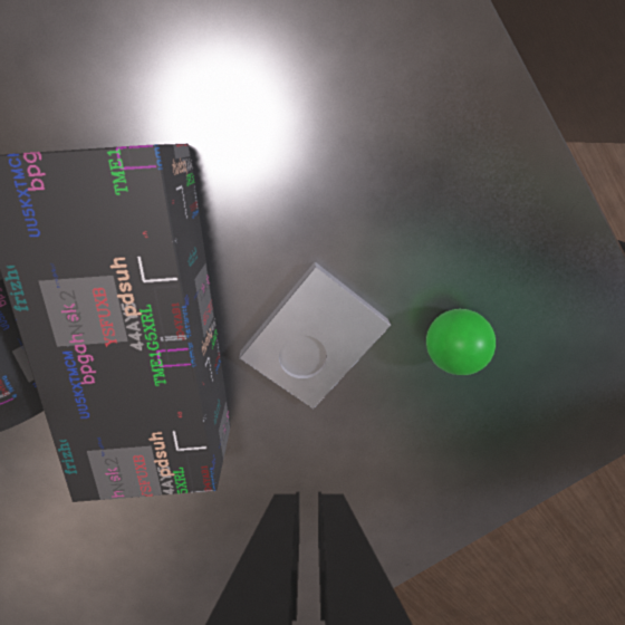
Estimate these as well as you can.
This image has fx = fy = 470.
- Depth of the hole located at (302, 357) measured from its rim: 4 millimetres
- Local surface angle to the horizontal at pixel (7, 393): 36 deg
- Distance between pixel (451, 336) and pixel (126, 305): 186 millimetres
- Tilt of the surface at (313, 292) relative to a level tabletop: 0 deg
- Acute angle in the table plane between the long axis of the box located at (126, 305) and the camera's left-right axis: 86 deg
